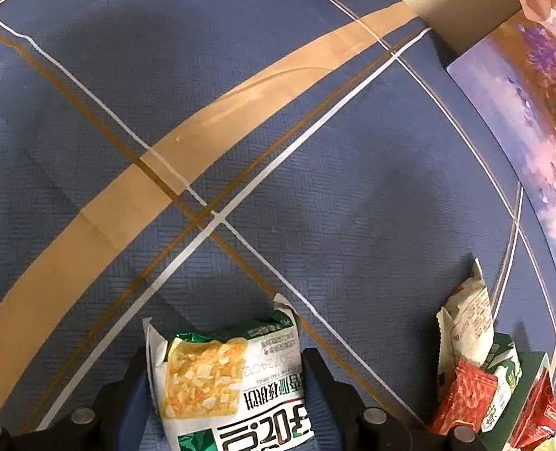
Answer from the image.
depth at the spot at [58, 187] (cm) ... 11.4
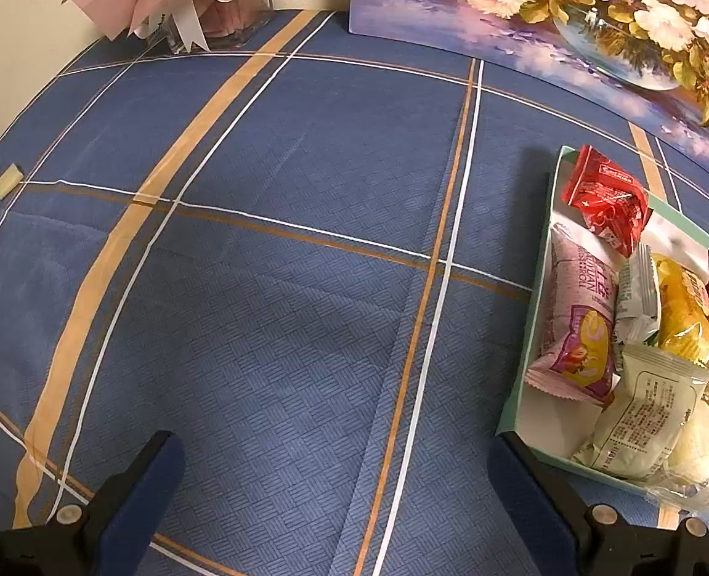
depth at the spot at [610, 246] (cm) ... 24.5
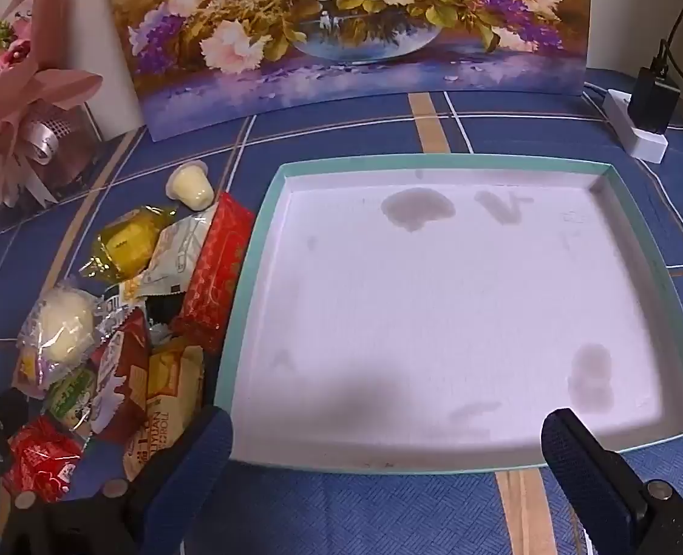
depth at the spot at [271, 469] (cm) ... 19.5
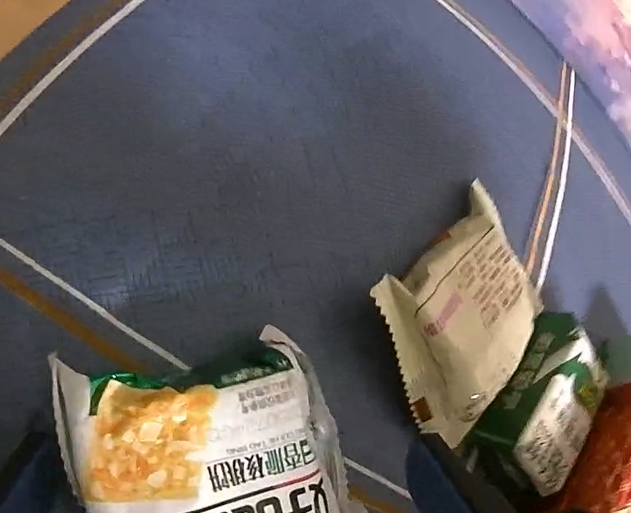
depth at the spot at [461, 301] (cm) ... 14.0
